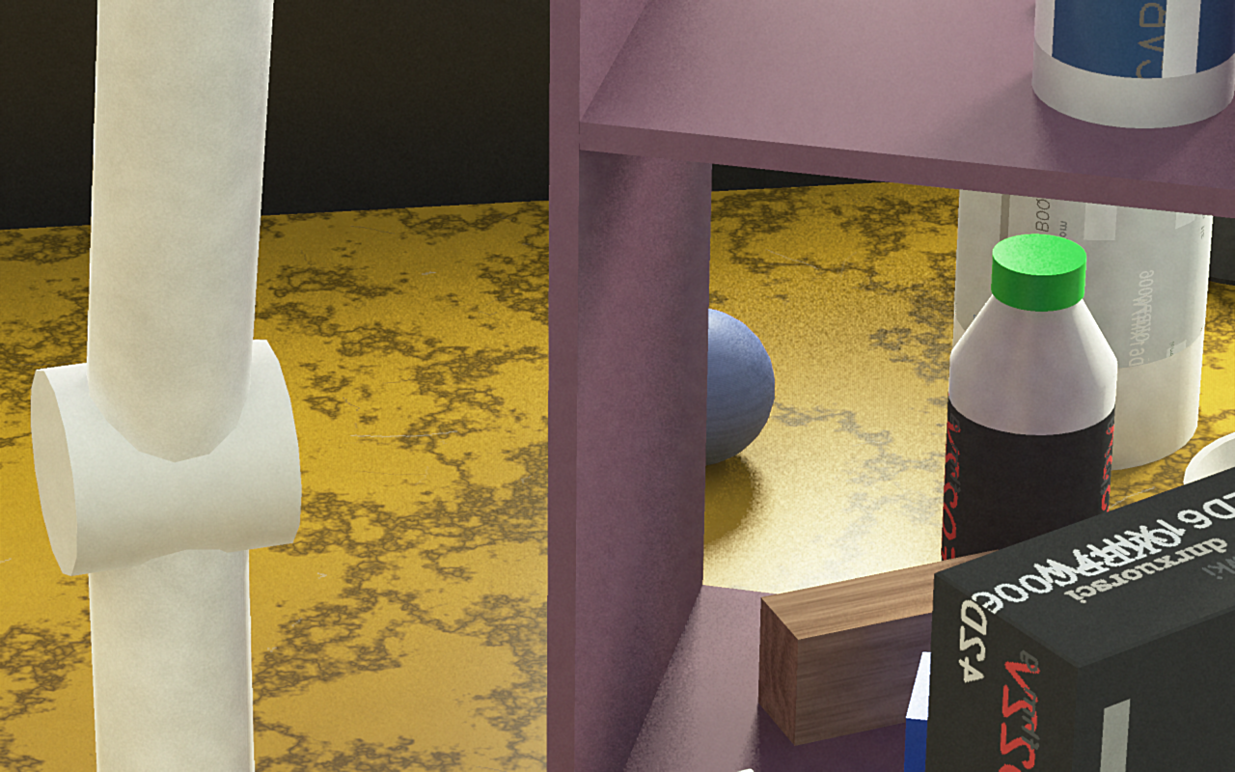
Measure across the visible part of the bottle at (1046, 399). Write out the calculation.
Actual size ≈ 5.3 cm
Edges: (949, 395), (1114, 403)
Apparent size = √((1114 − 949)² + (403 − 395)²) = 165 px
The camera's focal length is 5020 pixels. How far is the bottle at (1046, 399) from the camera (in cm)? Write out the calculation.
Distance = focal length × actual size ÷ apparent size = 5020 × 5.3 ÷ 165 = 161.2 cm
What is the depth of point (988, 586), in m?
1.27
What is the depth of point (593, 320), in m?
1.43
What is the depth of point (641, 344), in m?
1.50
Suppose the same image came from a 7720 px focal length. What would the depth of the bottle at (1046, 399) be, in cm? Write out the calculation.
Distance = focal length × actual size ÷ apparent size = 7720 × 5.3 ÷ 165 = 248.0 cm
